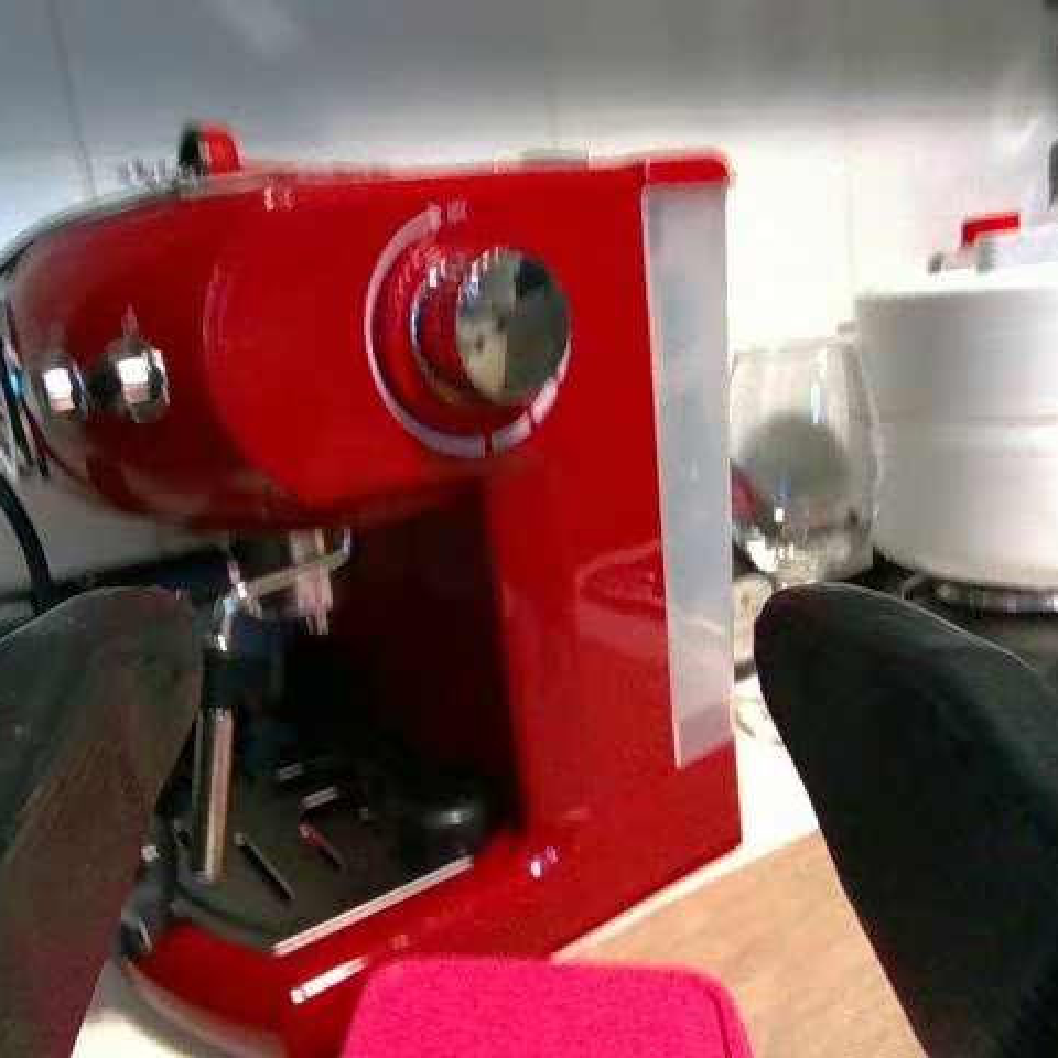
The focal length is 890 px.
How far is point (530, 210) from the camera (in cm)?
28.3
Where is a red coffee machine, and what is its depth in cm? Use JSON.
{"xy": [435, 391], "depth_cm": 27.1}
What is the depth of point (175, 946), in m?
0.32
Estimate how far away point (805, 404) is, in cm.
48.3
